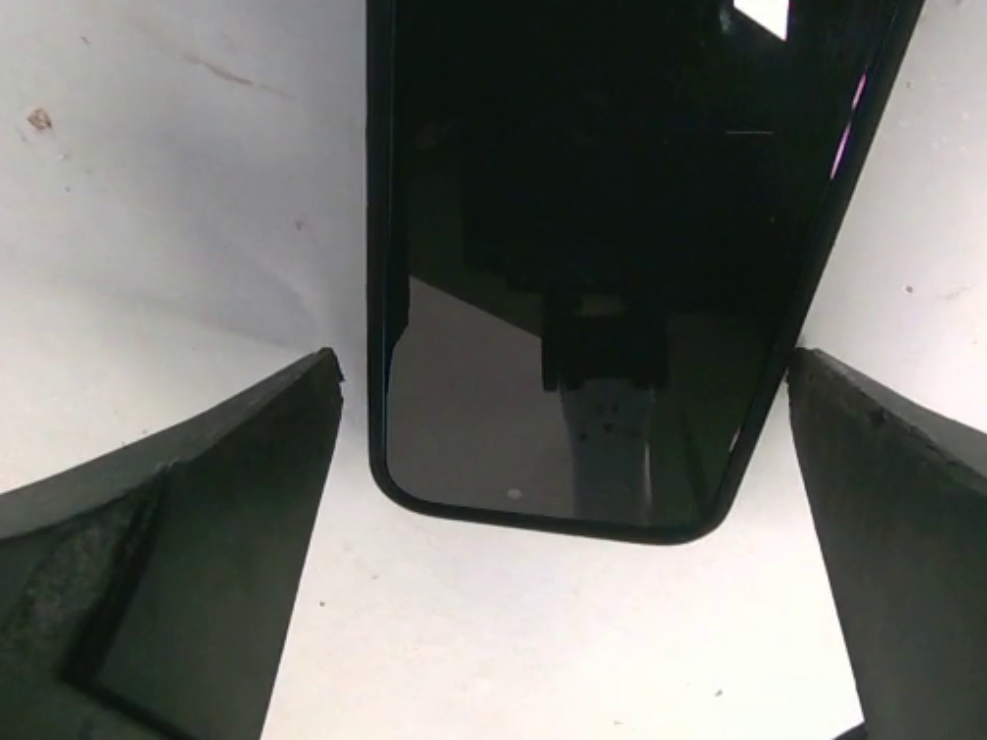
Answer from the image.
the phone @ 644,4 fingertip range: 7.1 centimetres.
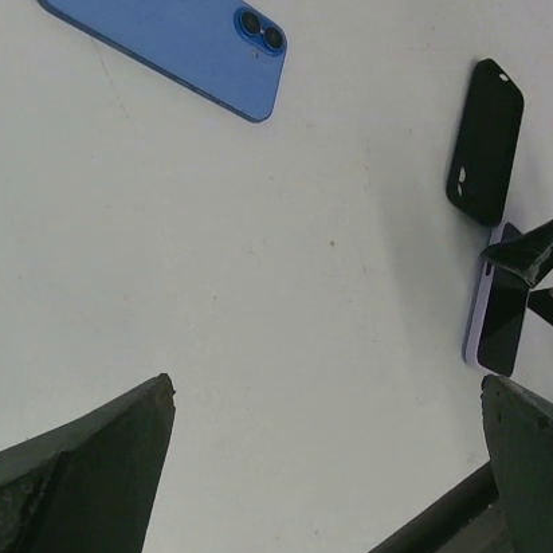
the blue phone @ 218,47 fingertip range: 27.3 centimetres.
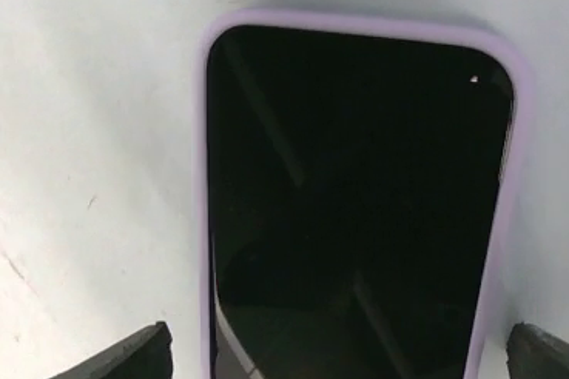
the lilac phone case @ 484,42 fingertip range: 7.5 centimetres.
